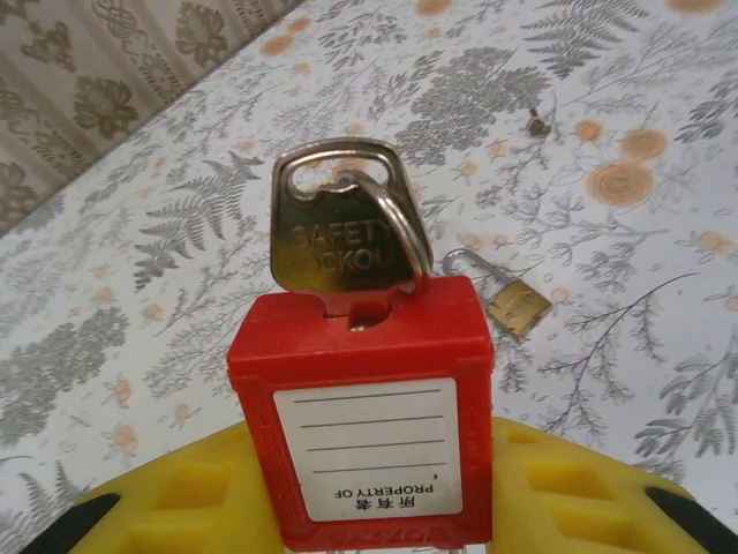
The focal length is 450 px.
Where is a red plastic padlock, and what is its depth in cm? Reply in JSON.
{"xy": [370, 420], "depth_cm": 6.7}
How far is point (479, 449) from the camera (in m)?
0.069
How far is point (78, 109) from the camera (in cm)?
48.2
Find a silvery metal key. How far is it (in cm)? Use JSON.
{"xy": [349, 241], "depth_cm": 7.3}
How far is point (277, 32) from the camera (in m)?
0.532
